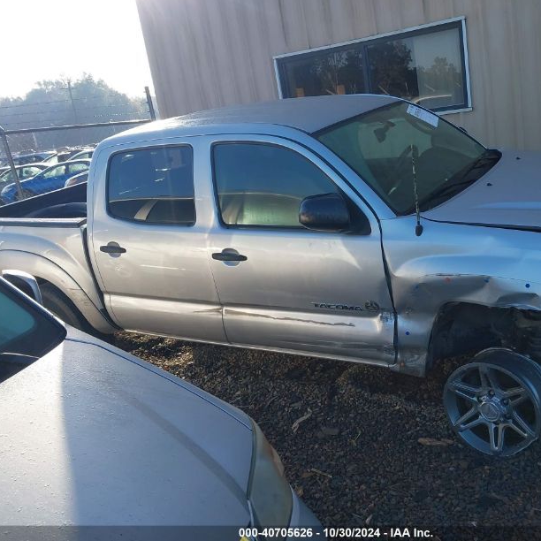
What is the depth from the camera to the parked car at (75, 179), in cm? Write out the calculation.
Edge pixels: (64, 183), (88, 175)
True size parallel to the image plane ≈ 40.2 cm
Size in the image = √((88 - 64)² + (183 - 175)²) = 25 px
Focal length ≈ 600 px
Distance from the camera = focal length × true size / size in the image = 600 × 40.2 / 25 = 964.8 cm
